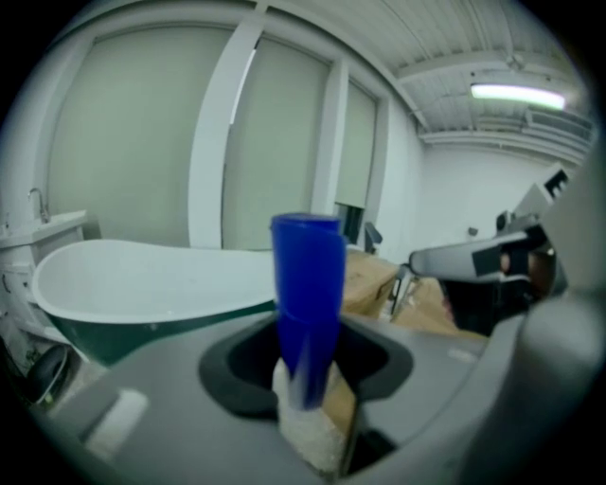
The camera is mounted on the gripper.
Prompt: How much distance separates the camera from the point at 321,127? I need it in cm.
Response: 112.5 cm.

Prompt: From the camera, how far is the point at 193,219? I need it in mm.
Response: 747 mm.

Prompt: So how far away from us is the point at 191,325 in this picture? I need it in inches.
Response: 12.7 in.

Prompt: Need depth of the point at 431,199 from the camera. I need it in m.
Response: 2.076 m.

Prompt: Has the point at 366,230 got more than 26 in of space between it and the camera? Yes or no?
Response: Yes.

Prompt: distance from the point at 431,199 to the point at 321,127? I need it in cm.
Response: 241.1 cm.

